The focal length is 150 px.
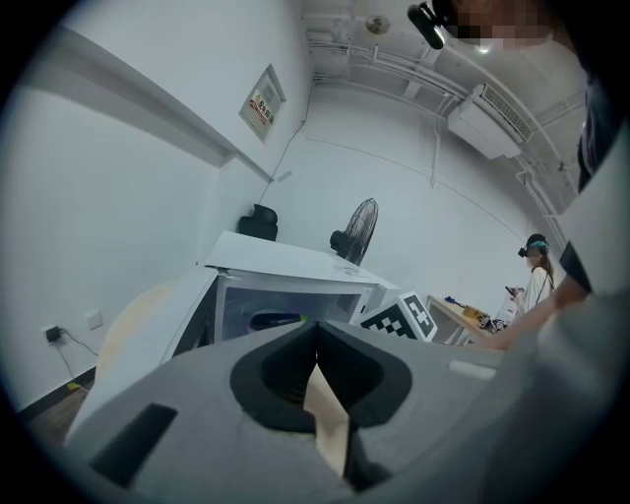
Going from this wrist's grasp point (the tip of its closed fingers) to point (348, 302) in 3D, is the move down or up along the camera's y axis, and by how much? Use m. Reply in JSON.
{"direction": "down", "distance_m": 0.083}

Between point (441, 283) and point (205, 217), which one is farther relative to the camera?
point (441, 283)

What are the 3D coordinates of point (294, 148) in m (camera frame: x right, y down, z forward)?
(-0.237, -1.193, 1.555)

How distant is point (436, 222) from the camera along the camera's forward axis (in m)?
1.512

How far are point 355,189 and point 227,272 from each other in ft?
5.438

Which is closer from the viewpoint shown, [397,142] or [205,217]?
[205,217]

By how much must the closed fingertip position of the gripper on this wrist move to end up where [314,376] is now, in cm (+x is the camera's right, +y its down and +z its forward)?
(-0.9, 25.8, 18.6)

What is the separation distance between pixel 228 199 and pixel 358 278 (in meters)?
1.172

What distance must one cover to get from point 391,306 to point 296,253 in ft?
0.978

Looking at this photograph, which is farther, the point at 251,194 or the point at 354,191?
the point at 354,191

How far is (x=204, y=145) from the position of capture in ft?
2.350

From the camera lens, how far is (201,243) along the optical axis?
3.285 feet

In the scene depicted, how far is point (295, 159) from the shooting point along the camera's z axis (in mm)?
1587

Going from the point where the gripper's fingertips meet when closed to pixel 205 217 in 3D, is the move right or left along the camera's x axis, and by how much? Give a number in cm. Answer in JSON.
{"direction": "left", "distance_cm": 84.5}

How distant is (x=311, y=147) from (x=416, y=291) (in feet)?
7.216

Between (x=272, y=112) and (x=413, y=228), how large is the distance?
191.0cm

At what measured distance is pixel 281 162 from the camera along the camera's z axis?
61.37 inches

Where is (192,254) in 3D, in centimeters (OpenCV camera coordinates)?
(-94.1, 4.3, 95.5)

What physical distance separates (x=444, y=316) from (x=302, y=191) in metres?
2.480

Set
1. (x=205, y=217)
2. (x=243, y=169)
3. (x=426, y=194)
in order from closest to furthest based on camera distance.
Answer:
(x=205, y=217) < (x=243, y=169) < (x=426, y=194)

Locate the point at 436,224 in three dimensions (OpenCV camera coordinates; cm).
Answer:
(148.9, -29.4, 151.4)

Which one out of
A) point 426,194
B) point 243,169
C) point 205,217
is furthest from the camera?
point 426,194

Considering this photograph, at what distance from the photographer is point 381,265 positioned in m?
1.629

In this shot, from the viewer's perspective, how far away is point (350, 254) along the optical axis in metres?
1.178

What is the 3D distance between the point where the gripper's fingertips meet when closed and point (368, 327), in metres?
0.090

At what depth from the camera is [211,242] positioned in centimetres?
104.2

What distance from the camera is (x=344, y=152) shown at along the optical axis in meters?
1.537
